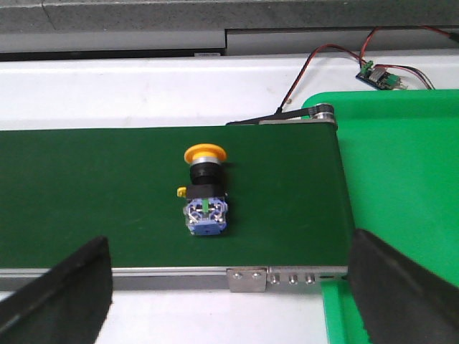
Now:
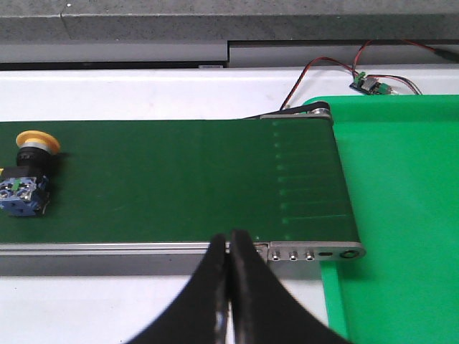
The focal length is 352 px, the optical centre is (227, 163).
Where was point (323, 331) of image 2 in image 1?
on the gripper
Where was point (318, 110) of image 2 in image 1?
[321, 115]
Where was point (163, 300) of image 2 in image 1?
[160, 318]
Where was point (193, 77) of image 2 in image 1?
[189, 67]
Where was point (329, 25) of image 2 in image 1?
[335, 11]
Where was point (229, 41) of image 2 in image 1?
[226, 29]
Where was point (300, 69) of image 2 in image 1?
[304, 56]
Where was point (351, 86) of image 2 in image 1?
[357, 76]
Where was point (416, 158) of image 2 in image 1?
[424, 159]
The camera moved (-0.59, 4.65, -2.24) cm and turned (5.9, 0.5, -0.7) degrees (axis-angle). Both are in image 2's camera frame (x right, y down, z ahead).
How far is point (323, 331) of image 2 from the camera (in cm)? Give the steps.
Match in image 1: it moves with the camera, so can't triangulate
Depth by eye ≈ 6.2 cm
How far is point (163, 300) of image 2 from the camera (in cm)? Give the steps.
Match in image 1: (160, 318)
Lens distortion: small
Corrected for the turn = (160, 318) rotated by (-5.9, -0.5, 0.7) degrees = (151, 363)
Disparity in y = 363 − 300 = 63 px
Pixels from centre = 363 − 163 = 200 px
Depth = (focal length × move down − pixels from centre × move ahead) / disparity = (352 × 4.65 − 200 × (-2.24)) / 63 = (1636.8 − (-448)) / 63 = 2084.8 / 63 = 33.1 cm
